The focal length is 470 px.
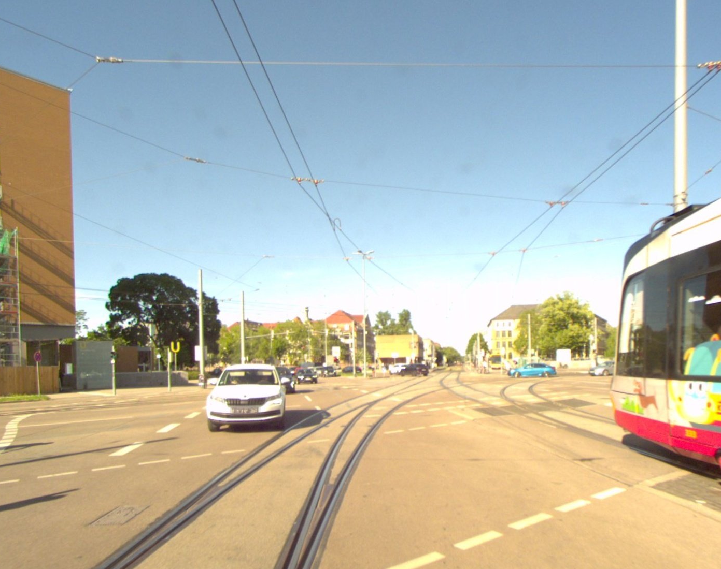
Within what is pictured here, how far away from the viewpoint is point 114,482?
6.97m

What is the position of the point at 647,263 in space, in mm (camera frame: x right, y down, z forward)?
(3972, -252, 6539)

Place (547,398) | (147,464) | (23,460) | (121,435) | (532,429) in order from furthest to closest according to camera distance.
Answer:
(547,398)
(121,435)
(532,429)
(23,460)
(147,464)

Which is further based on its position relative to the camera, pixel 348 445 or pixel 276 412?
pixel 276 412

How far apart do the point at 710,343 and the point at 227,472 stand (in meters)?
6.95

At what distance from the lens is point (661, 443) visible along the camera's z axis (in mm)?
5822

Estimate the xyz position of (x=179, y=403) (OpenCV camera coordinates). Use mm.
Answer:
(-8737, 5809, 22479)

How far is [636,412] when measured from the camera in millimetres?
6646

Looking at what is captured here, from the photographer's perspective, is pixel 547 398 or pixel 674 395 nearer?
pixel 674 395

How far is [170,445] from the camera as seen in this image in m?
10.1

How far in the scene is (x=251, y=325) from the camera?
64.8 meters

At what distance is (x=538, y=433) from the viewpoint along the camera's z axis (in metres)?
10.2

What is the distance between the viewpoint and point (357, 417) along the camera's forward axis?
14764 mm

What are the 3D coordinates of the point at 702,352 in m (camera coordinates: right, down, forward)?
(3.84, 0.78, 5.10)

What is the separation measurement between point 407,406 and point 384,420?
496 centimetres

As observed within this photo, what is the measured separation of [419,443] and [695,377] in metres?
5.50

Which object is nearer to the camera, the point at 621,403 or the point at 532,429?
the point at 621,403

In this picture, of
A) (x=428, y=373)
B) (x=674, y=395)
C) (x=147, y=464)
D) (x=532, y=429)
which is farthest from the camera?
(x=428, y=373)

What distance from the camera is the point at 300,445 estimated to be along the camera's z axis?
32.2 feet

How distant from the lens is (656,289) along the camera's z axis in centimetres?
673

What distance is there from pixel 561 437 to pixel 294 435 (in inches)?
241

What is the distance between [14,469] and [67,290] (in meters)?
63.0

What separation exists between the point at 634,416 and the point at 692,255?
2555 mm
